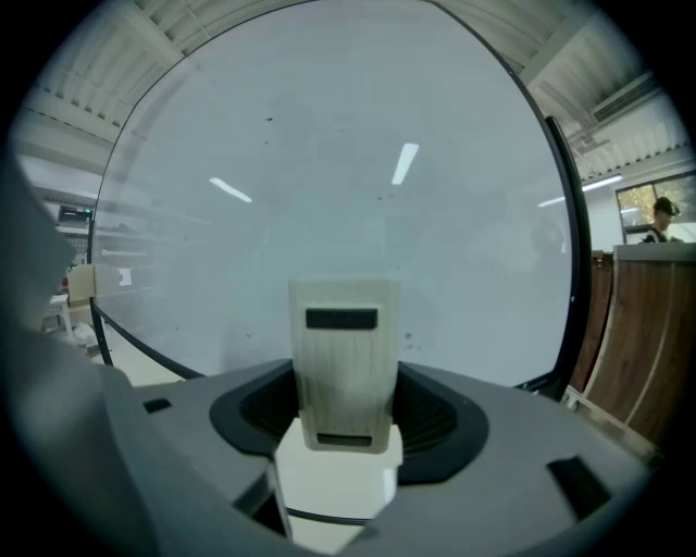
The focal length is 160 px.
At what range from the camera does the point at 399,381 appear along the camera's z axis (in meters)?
0.09

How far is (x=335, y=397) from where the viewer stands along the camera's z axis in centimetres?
8.3

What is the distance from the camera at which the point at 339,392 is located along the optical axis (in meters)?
0.08

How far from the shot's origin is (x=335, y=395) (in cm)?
8.3

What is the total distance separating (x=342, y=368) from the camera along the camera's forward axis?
8.3 centimetres

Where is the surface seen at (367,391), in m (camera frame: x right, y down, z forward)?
(0.013, 0.066, 0.082)

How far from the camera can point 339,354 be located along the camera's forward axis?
0.271 ft

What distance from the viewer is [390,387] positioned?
0.271ft

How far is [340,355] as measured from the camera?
0.08 metres

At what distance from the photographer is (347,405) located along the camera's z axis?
0.270ft

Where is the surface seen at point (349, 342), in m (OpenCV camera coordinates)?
(0.002, 0.035, 0.081)

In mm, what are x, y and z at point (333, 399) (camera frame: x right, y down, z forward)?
(-7, 73, 83)
